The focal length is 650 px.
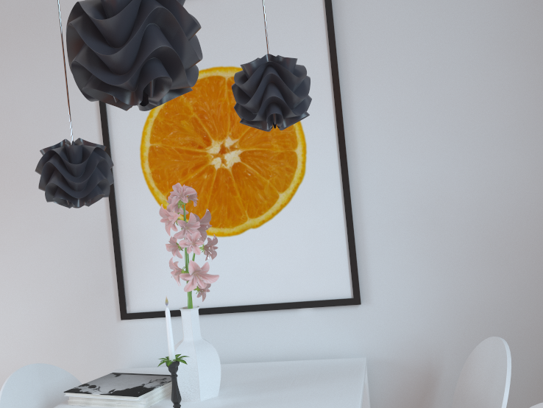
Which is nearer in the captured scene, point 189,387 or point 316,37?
point 189,387

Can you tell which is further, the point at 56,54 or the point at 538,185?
the point at 56,54

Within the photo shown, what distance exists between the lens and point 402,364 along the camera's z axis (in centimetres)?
203

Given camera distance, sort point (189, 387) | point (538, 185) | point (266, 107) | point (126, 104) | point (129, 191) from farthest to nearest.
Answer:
1. point (129, 191)
2. point (538, 185)
3. point (189, 387)
4. point (126, 104)
5. point (266, 107)

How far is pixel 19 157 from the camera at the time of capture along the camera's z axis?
225 centimetres

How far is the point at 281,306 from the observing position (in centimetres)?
207

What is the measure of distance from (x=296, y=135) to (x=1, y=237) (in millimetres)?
1105

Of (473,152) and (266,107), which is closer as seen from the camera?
(266,107)

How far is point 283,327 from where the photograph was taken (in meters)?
2.09

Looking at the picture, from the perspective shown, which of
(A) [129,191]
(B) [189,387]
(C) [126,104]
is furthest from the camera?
(A) [129,191]

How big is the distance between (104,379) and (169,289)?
0.40 meters

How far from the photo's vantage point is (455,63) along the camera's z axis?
200 centimetres

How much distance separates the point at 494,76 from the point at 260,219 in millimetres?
823

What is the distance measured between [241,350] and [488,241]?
2.75ft

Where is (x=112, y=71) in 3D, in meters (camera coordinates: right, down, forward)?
(-0.34, -0.28, 1.37)

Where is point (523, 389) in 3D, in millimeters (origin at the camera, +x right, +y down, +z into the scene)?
(748, 551, 1968)

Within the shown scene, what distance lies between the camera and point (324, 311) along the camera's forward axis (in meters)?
2.07

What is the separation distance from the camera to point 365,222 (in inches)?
80.5

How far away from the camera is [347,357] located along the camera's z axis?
2055mm

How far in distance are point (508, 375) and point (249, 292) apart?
851mm

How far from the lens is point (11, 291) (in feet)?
7.39

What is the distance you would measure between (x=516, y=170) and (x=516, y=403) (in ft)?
2.28

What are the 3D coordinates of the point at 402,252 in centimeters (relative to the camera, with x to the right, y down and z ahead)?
(40, 15, 203)
